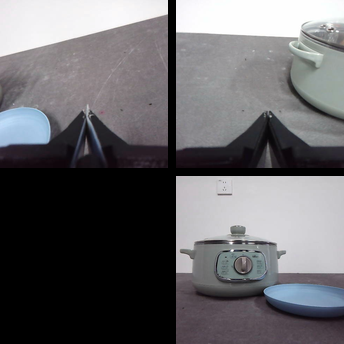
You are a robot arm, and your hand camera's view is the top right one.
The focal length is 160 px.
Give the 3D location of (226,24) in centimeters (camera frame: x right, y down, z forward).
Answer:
(-15.2, -27.2, 73.6)

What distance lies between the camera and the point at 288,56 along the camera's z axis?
0.563m

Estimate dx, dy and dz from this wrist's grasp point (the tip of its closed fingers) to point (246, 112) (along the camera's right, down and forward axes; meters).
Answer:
(-0.033, 0.029, 0.174)

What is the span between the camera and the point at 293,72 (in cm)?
35.2

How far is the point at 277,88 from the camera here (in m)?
0.385

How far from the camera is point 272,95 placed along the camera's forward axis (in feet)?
1.177

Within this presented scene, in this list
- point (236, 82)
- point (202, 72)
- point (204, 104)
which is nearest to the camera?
point (204, 104)

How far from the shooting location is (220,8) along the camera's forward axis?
0.697 m

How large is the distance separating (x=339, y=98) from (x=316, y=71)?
58mm

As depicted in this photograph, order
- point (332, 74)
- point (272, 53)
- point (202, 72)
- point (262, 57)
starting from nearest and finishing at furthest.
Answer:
point (332, 74) → point (202, 72) → point (262, 57) → point (272, 53)

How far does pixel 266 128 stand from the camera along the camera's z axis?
0.110 meters

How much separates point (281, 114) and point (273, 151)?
0.707ft

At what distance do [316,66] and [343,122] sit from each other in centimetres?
12.2

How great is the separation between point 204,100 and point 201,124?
2.62 inches

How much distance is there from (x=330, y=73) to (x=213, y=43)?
0.500 meters

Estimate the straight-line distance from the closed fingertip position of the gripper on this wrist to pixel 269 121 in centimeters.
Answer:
2.4

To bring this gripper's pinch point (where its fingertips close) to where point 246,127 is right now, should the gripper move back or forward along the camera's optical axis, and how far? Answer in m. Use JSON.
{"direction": "forward", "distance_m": 0.144}

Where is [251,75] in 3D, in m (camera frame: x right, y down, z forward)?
(-0.024, -0.021, 0.430)

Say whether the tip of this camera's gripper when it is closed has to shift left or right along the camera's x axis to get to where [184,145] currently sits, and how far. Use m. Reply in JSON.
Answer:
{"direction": "left", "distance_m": 0.117}

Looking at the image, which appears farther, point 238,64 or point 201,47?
point 201,47

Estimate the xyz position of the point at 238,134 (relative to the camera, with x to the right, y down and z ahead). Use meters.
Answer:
(-0.035, 0.083, 0.263)

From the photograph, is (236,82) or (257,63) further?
(257,63)

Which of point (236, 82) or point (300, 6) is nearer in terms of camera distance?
point (236, 82)

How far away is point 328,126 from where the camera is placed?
0.285 metres

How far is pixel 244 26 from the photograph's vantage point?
0.750 m

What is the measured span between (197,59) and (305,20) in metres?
0.540

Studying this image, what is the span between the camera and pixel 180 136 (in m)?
0.256
